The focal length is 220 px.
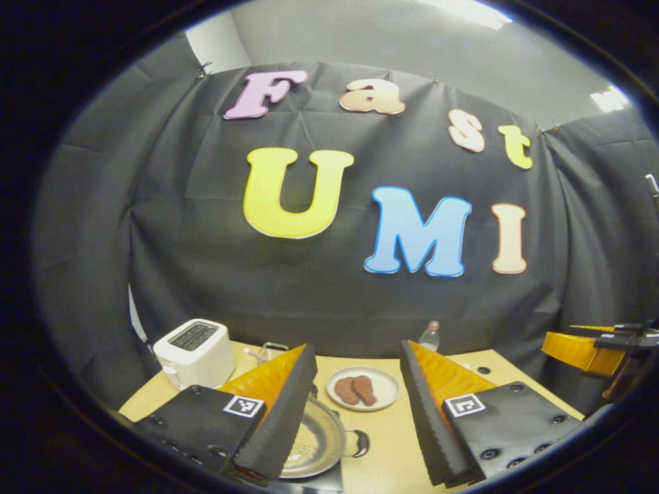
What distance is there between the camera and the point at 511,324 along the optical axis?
0.61 m

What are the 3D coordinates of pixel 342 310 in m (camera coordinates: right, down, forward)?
(0.037, 0.227, 0.664)

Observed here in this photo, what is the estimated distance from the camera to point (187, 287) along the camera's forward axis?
679 millimetres

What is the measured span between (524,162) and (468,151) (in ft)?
1.28

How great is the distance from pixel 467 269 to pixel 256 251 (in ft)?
2.29

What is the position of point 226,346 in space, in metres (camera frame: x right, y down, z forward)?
(-0.311, 0.322, 0.527)

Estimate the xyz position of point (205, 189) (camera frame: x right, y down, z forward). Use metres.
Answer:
(-0.434, -0.224, 0.647)

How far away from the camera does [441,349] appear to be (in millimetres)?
643

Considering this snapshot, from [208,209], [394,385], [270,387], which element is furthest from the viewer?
[208,209]

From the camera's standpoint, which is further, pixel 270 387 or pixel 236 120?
pixel 236 120

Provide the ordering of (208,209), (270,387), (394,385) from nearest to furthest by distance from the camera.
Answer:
1. (270,387)
2. (394,385)
3. (208,209)

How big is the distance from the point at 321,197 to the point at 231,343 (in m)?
0.67

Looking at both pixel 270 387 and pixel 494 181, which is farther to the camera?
pixel 494 181

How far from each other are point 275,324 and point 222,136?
2.576 feet

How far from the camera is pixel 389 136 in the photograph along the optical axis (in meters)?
0.68

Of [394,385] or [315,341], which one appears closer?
[394,385]

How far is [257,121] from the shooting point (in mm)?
664

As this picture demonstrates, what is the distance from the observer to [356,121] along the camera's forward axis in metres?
0.68

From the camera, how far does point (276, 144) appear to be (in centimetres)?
66.6

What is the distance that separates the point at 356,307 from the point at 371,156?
0.56 m

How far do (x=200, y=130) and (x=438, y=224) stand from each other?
991 mm

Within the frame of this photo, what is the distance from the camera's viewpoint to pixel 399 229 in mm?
654

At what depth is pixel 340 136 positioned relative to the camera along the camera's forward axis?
67.7 cm
